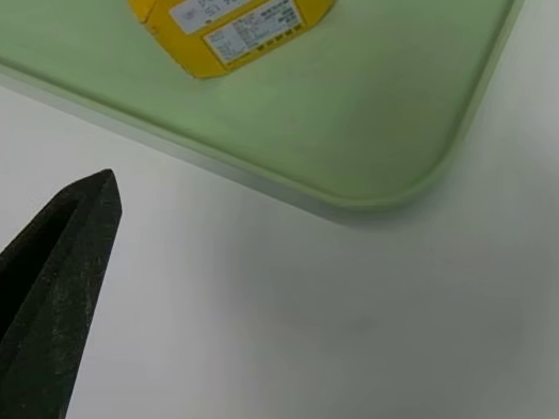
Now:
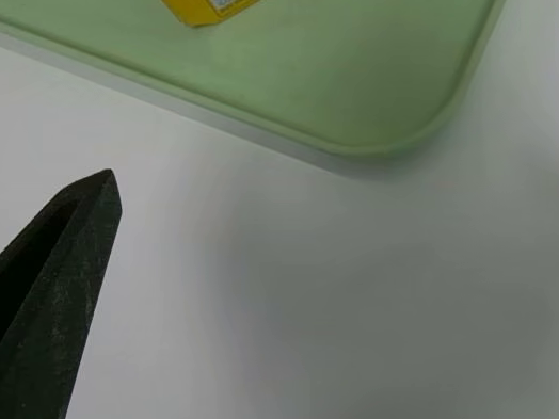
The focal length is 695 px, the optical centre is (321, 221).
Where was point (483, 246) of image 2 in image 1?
[475, 296]
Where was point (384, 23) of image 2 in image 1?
[383, 80]
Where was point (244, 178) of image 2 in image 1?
[248, 225]
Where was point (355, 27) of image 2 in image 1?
[355, 82]
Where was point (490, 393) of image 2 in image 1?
out of view
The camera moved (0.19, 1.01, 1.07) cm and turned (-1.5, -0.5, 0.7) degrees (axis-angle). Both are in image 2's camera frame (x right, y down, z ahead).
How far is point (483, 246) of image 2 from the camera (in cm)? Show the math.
Same point in image 1: (475, 296)
Lens distortion: small
With the camera's turn undone = (475, 296) rotated by (1.5, 0.5, -0.7) degrees = (482, 276)
Shift in y = 276 - 246 = 30 px
Pixels from centre = 276 - 221 = 55 px
Depth = (focal length * move down - pixels from centre * move ahead) / shift = (695 * 1.01 - 55 * 1.07) / 30 = (701.95 - 58.85) / 30 = 643.1 / 30 = 21.4 cm
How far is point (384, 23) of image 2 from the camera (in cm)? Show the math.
Same point in image 1: (383, 80)
Lens distortion: small
With the camera's turn undone = (383, 80) rotated by (1.5, 0.5, -0.7) degrees = (388, 60)
Shift in y = 60 - 23 = 37 px
Pixels from centre = 60 - 221 = -161 px
Depth = (focal length * move down - pixels from centre * move ahead) / shift = (695 * 1.01 - (-161) * 1.07) / 37 = (701.95 - (-172.27)) / 37 = 874.22 / 37 = 23.6 cm
